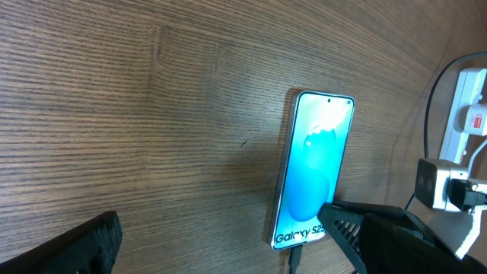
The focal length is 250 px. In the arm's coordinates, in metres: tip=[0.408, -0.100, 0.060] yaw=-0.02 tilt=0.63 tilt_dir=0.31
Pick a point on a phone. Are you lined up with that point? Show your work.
Phone: at (322, 110)
Going straight down, the gripper lands at: (174, 165)
Offset right in the image ≈ 0.128 m
Offset up in the image ≈ 0.026 m
Image right, in the arm's axes = (cos(yaw), sin(yaw)) = (cos(-0.02), sin(-0.02)) = (1.000, -0.020)
Image up, in the arm's axes = (-sin(yaw), cos(yaw)) = (0.020, 1.000)
Move = offset right * image right + offset up * image up = 0.128 * (1.000, -0.020) + 0.026 * (0.020, 1.000) = (0.129, 0.023) m
Goal = tip + move = (0.408, -0.100) + (0.129, 0.023) = (0.537, -0.077) m
Distance to move = sqrt(0.129^2 + 0.023^2) = 0.131 m
Lined up (within 0.02 m)? 0.131 >= 0.02, so no
